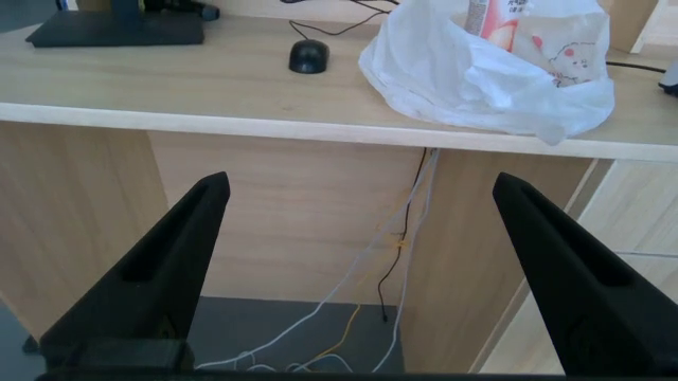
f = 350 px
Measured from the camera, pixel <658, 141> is 0.360 m away.
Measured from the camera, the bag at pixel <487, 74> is 0.264 m away.
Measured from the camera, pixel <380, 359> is 1.083 m away.
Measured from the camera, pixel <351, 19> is 0.708 m away.
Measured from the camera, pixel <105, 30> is 0.526 m away.
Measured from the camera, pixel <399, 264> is 1.069 m away.
